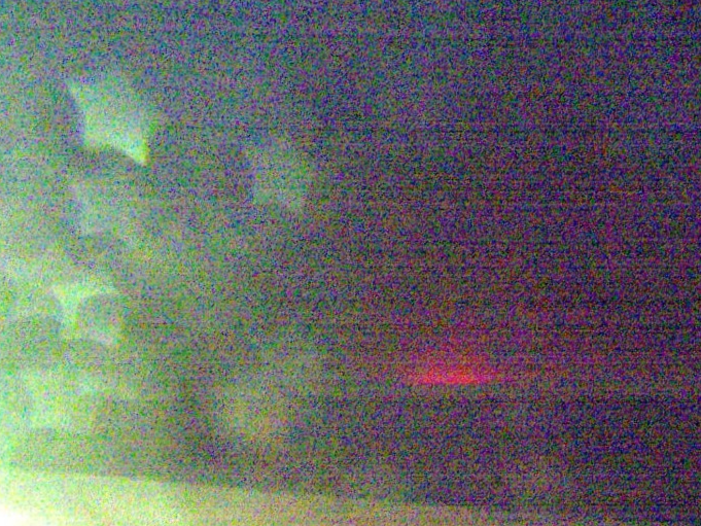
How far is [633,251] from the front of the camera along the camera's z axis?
134 ft

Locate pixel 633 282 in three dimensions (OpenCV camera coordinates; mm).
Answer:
(11476, 645, 40932)

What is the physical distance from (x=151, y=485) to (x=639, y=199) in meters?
36.0

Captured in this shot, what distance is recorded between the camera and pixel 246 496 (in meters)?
7.14

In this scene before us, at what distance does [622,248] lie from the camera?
4147cm

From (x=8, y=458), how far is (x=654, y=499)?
8113 mm

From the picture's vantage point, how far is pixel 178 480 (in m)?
8.12

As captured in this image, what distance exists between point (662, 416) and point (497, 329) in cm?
4322

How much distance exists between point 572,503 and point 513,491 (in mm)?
587

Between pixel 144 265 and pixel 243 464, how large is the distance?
206 inches

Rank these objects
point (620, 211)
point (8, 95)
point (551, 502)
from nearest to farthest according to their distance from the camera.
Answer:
point (8, 95), point (551, 502), point (620, 211)

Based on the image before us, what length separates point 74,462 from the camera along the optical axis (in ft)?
32.8

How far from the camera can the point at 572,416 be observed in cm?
661

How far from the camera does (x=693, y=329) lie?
120 feet

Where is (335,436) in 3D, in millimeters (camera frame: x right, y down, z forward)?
(-110, 1348, 8299)

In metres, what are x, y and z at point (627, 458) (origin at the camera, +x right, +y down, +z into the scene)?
(1.59, 1.09, 5.70)

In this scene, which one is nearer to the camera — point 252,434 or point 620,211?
point 252,434

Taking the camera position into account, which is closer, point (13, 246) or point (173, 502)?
point (13, 246)

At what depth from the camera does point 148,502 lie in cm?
810

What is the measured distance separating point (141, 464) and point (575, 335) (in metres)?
35.2

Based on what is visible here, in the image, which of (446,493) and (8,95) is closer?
(8,95)

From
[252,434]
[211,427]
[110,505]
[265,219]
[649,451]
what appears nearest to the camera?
[265,219]

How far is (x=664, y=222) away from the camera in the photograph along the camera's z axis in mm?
41077
